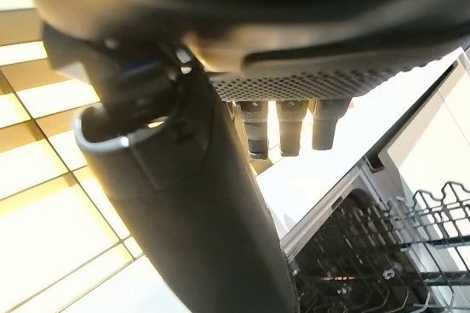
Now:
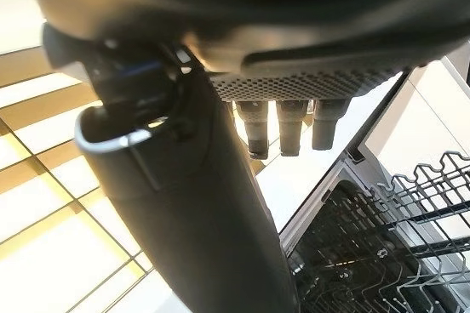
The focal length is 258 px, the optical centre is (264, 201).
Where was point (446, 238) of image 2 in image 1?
[464, 268]
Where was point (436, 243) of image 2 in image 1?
[451, 272]
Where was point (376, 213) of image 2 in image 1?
[390, 229]
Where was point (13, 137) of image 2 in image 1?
[15, 97]
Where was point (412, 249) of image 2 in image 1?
[423, 275]
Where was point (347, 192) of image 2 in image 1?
[360, 202]
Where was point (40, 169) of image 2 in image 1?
[38, 135]
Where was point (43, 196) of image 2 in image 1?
[40, 161]
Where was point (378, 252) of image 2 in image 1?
[384, 272]
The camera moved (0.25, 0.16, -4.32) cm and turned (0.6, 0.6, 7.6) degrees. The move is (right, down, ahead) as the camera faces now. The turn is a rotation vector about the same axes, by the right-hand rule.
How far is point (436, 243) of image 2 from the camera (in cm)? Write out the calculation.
Same point in image 1: (451, 272)
Lens distortion: small
Corrected for the turn = (451, 272) rotated by (-0.6, -0.6, -7.6) degrees = (455, 249)
Disparity in x = 455 - 436 = 19 px
Pixels from centre = 455 - 264 = 191 px
Depth = (focal length · move right - pixels from centre · move ahead) / disparity = (258 · 0.25 - 191 · (-4.32)) / 19 = (64.5 - (-825.12)) / 19 = 889.62 / 19 = 46.8 cm
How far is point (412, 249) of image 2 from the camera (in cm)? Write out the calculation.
Same point in image 1: (423, 275)
Lens distortion: small
Corrected for the turn = (423, 275) rotated by (-0.6, -0.6, -7.6) degrees = (428, 256)
Disparity in x = 428 - 412 = 16 px
Pixels from centre = 428 - 264 = 164 px
Depth = (focal length · move right - pixels from centre · move ahead) / disparity = (258 · 0.25 - 164 · (-4.32)) / 16 = (64.5 - (-708.48)) / 16 = 772.98 / 16 = 48.3 cm
